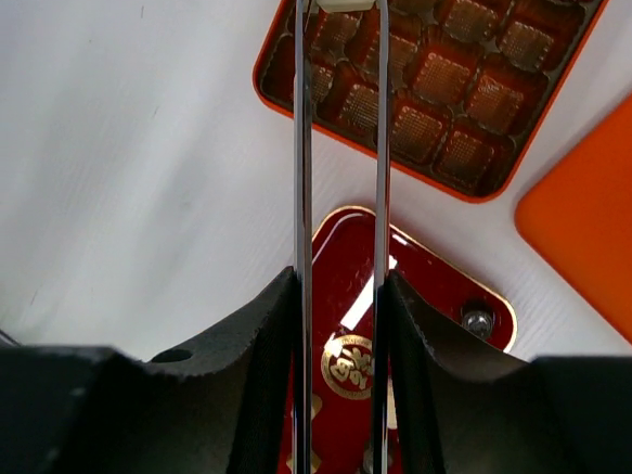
In the wrist camera image, does the orange lid at pixel (608, 216) need to be moved right or left to be at the orange box at pixel (468, 3)? Format: JSON

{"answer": "left"}

The orange lid at pixel (608, 216) doesn't move. Which direction in the frame, up or down, does the orange box at pixel (468, 3) have to travel to reach it? Format: JSON

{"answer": "down"}

Would the fingertips overshoot the level of the orange box at pixel (468, 3) were the gripper moved 420 millimeters forward along its axis? Format: JSON

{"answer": true}

